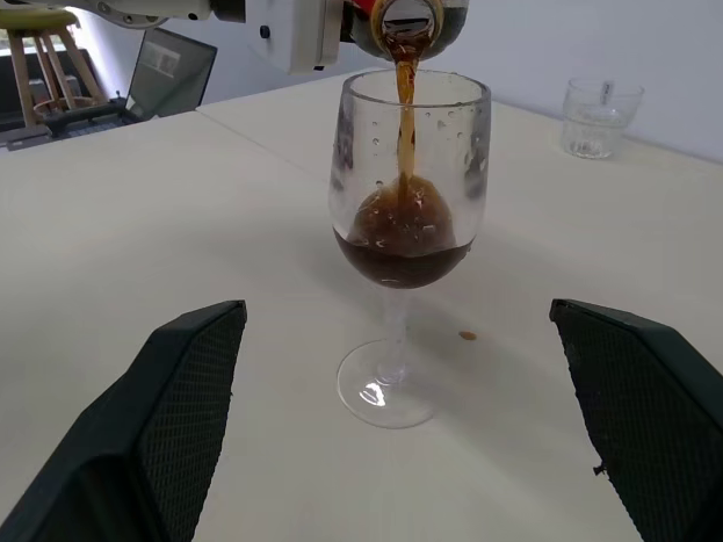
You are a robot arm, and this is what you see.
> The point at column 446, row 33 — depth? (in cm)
19.0 centimetres
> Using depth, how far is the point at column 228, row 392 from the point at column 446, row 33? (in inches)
6.7 inches
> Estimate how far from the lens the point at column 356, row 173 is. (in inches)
7.8 inches
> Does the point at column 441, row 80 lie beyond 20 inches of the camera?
no
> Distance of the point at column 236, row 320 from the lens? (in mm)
95 millimetres
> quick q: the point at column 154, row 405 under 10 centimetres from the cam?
yes
